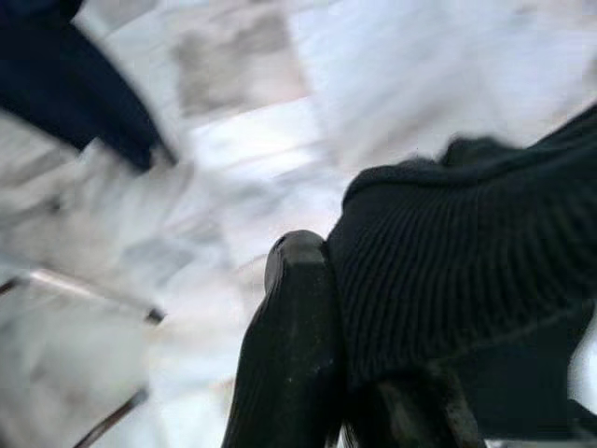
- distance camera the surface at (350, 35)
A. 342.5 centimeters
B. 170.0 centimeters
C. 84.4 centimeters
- C
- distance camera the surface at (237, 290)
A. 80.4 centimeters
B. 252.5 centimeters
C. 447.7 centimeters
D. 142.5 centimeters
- A
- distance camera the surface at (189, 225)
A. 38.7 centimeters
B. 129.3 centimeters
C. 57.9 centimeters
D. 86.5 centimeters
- D
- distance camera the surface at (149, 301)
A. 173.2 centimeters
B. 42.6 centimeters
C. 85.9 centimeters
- C
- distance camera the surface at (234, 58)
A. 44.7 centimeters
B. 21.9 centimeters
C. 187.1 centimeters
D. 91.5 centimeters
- D
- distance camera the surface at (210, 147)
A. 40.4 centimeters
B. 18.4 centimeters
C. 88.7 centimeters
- C
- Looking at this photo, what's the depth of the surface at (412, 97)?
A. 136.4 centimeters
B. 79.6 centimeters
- B
